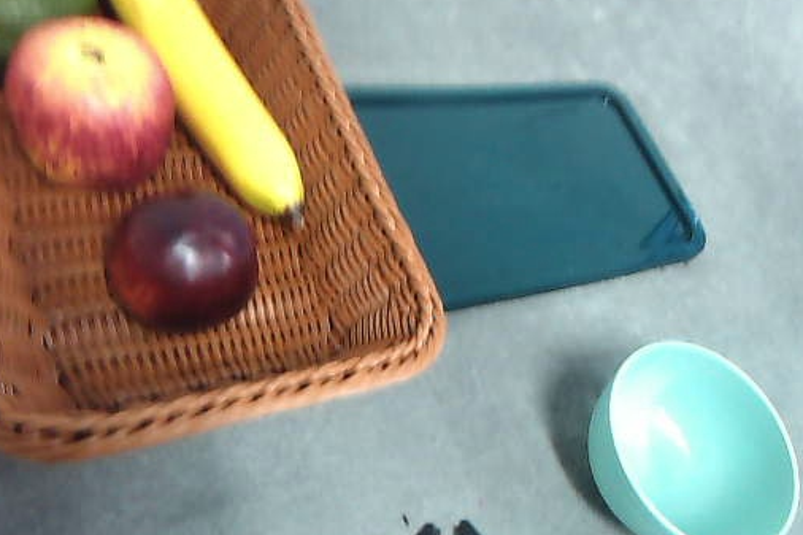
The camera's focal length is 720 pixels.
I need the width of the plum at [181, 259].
6.3 cm
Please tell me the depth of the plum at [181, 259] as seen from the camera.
29.3 cm
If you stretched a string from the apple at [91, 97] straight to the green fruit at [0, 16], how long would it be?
7.0 cm
